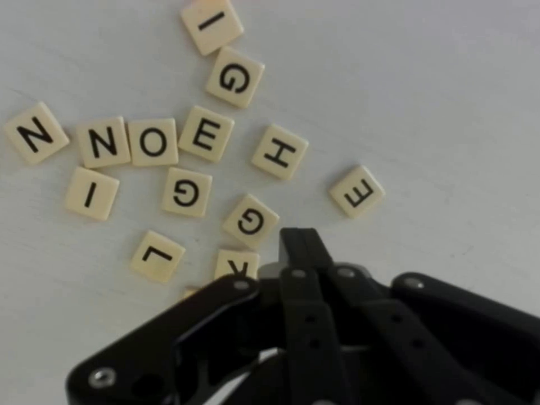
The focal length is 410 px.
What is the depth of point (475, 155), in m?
0.184
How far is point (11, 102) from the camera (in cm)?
16.1
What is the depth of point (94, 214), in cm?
17.3
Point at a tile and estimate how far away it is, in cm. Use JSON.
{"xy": [235, 76], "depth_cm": 16.2}
